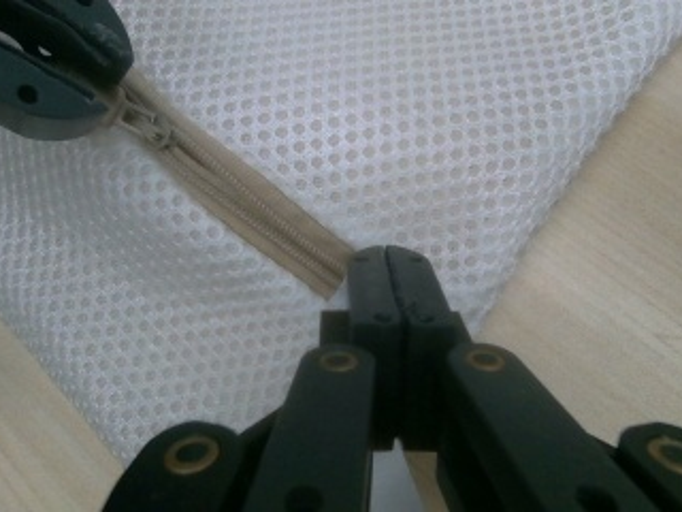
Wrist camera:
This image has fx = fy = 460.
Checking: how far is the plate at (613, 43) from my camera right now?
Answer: I can't answer that: there isn't a plate in the photo.
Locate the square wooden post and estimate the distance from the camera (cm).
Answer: I can't find the square wooden post in this picture.
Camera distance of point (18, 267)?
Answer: 12.4 centimetres.
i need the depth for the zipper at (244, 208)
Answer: 10.9 centimetres.
